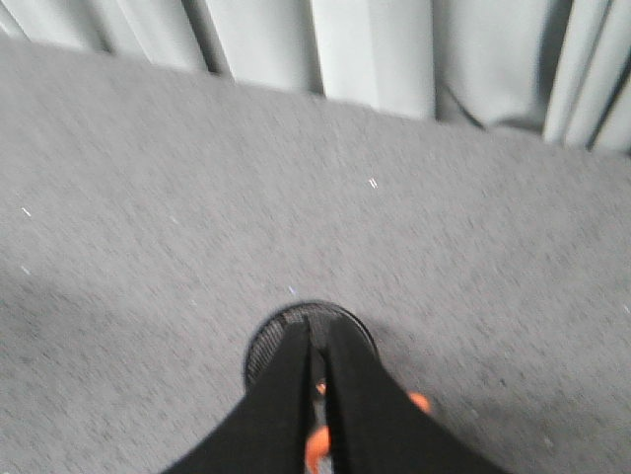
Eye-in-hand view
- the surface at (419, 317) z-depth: 418mm.
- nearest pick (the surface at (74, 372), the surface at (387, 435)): The surface at (387, 435).
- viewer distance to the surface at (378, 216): 474mm.
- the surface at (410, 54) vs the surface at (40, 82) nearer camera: The surface at (410, 54).
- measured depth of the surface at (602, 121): 495mm.
